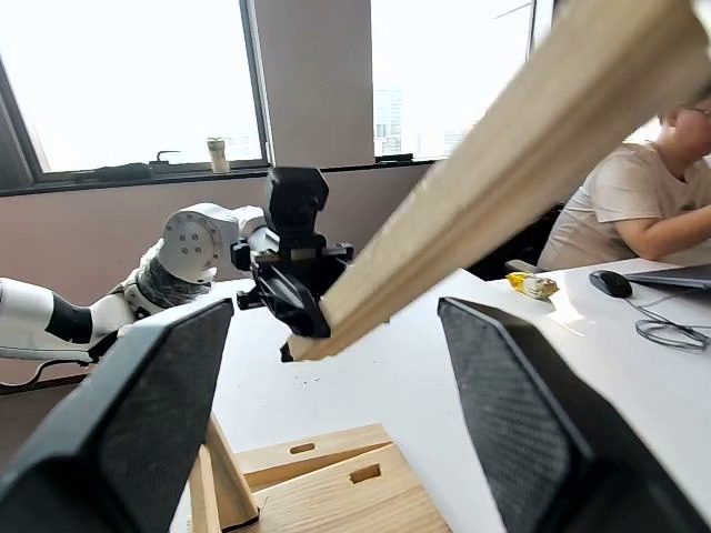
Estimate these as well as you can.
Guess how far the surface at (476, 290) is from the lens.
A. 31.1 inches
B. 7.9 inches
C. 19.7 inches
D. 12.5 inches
A
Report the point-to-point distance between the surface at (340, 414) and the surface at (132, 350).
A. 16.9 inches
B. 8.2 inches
A
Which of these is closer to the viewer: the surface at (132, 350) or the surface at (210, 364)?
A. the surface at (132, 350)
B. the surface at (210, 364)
A
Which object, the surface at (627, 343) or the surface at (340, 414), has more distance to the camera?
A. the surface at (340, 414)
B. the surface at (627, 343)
B
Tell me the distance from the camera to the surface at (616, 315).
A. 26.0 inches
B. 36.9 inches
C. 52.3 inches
A
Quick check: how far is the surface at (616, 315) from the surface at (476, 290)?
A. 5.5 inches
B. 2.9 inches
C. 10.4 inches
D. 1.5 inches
C
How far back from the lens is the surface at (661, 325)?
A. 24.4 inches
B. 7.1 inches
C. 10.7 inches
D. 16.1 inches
A
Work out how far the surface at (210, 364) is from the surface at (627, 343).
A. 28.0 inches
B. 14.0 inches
A
